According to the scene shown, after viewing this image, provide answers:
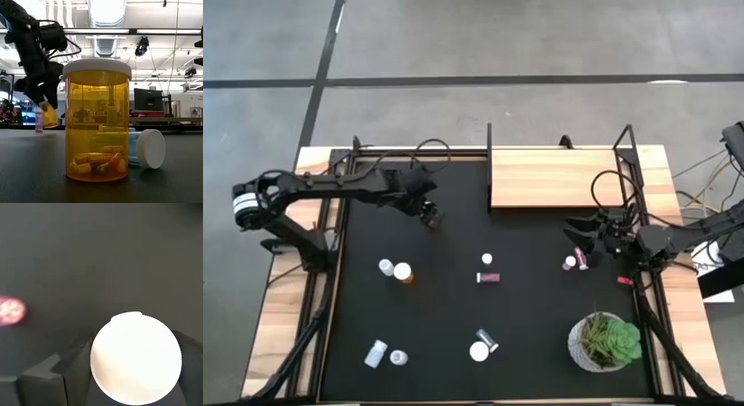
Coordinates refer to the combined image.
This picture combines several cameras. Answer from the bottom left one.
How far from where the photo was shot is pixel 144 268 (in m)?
0.18

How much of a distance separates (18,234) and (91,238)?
0.07 metres

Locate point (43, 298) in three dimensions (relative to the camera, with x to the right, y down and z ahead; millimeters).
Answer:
(-53, -5, 173)

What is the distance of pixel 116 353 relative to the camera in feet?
0.31

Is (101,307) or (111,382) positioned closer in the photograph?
(111,382)

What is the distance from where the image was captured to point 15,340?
0.17 metres

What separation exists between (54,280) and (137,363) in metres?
0.12

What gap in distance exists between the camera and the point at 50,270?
0.570 ft

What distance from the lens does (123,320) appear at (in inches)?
3.72

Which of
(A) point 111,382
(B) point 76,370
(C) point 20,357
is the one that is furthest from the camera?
(C) point 20,357

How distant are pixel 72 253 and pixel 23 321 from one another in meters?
0.08

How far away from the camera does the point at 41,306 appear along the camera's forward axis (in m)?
0.17

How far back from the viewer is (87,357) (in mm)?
88

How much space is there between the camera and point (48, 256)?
0.17m

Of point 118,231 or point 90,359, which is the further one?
point 118,231

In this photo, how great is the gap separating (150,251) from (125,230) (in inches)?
1.28

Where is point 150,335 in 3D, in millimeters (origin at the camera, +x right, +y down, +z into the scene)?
(25, 16, 91)
